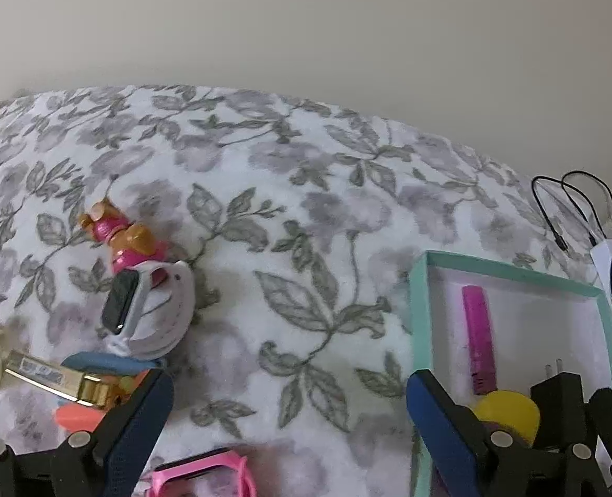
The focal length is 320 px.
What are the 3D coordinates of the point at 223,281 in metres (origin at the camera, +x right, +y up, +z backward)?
(-0.053, -0.021, -0.202)

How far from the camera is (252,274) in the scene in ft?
0.682

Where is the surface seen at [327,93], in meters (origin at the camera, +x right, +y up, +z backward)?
(0.028, 0.191, -0.361)

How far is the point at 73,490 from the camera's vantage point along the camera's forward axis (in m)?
0.040

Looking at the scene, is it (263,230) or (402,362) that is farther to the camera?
(263,230)

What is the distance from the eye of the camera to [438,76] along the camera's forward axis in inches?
12.54

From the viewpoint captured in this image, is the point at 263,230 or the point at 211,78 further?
the point at 211,78

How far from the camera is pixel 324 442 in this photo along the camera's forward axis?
0.505 feet

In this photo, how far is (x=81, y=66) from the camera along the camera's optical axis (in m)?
0.342

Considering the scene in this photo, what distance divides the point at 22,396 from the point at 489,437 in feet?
0.822

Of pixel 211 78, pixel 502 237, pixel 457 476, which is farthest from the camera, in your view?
pixel 211 78

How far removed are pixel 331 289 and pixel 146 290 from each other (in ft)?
0.380

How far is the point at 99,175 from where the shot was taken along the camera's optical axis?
0.246m

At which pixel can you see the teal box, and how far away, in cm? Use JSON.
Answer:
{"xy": [420, 324], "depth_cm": 18.3}

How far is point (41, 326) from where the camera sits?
0.162 metres

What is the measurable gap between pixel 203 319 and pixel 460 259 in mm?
176

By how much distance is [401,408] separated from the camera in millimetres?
170

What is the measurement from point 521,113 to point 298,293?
0.371 metres
